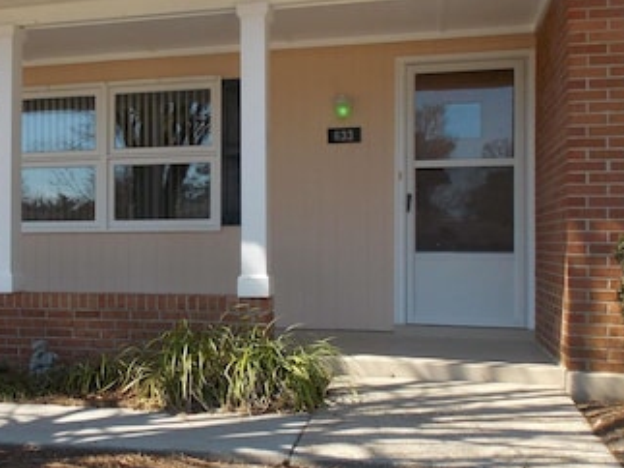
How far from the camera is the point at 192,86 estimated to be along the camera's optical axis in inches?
285

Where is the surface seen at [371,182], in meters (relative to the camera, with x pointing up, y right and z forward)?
(0.44, 0.50, 7.02)

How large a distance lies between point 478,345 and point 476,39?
2541 millimetres

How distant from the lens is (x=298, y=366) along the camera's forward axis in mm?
4956

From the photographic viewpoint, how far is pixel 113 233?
728 centimetres

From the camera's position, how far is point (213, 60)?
7177 mm

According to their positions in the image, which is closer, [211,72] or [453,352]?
[453,352]

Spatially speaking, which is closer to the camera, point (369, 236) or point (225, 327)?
point (225, 327)

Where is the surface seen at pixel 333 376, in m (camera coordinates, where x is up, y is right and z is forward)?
(-0.98, 0.14, 5.51)

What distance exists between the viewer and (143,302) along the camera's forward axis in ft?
18.4

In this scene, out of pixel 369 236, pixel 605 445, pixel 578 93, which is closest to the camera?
pixel 605 445

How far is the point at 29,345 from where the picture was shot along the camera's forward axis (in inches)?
225

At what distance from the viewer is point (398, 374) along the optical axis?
5655 millimetres

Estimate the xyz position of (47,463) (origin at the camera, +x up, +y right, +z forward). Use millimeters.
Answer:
(-1097, -1260, 3609)

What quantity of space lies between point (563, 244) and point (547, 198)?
719mm

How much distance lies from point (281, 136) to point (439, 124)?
4.48 ft

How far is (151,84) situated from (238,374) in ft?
11.5

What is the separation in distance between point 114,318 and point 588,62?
11.7 ft

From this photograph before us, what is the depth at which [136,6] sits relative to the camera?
19.3ft

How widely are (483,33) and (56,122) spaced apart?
3.97m

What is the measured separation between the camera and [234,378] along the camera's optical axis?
4.86 m

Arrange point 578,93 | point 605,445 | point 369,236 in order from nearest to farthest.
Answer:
point 605,445 → point 578,93 → point 369,236

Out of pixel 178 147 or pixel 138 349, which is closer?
pixel 138 349
